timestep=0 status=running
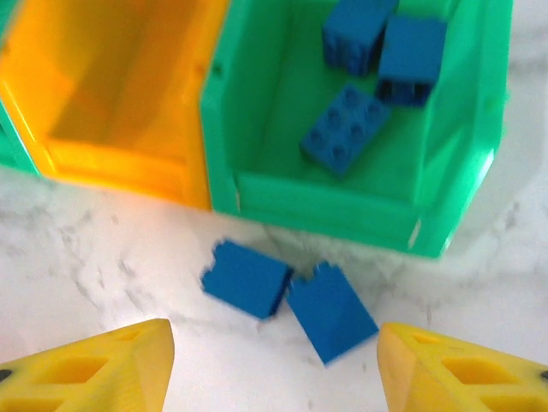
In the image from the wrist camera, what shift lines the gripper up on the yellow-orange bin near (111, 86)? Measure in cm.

Left: 12.1 cm, then up: 5.1 cm

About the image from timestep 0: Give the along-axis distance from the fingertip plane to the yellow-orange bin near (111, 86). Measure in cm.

18.8 cm

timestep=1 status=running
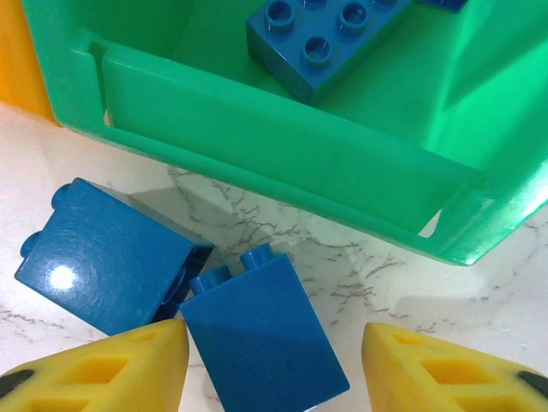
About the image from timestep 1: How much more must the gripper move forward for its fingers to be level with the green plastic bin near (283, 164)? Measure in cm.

1.2 cm

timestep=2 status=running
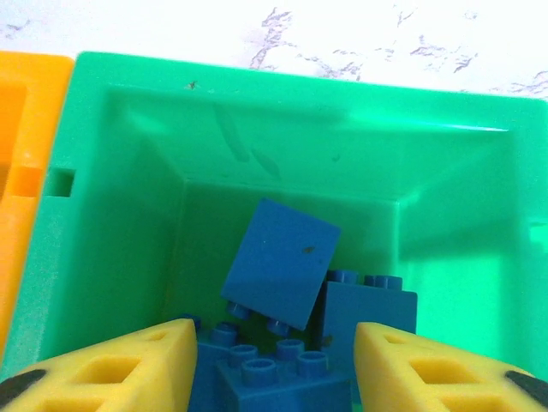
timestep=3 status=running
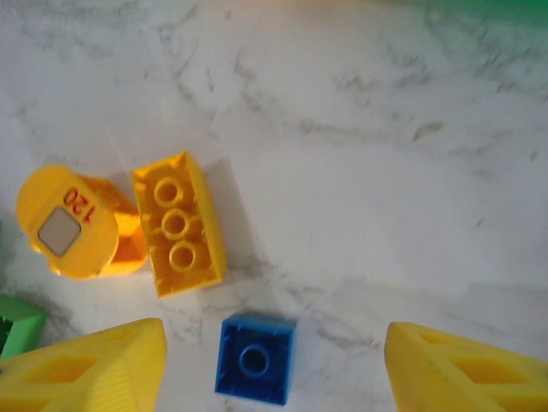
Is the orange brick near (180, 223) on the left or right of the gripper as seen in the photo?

Left

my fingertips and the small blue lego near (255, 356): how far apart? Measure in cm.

6.3 cm

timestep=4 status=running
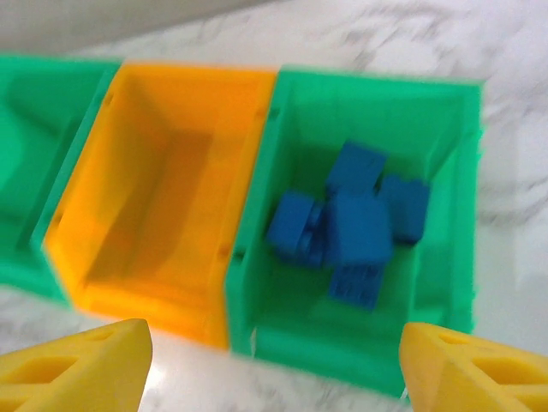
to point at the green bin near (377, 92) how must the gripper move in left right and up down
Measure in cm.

Right: 6.0 cm, then up: 5.1 cm

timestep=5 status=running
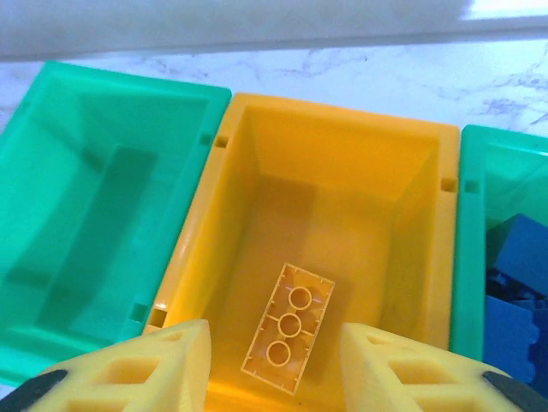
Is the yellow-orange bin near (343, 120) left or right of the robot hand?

Right

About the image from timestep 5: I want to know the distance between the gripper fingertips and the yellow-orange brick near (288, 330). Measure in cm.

10.1 cm

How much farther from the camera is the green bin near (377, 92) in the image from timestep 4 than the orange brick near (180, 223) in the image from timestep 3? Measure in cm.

3.7 cm

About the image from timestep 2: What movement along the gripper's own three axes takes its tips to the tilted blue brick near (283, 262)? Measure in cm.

Right: 0.2 cm, then up: 0.6 cm, then forward: 3.0 cm

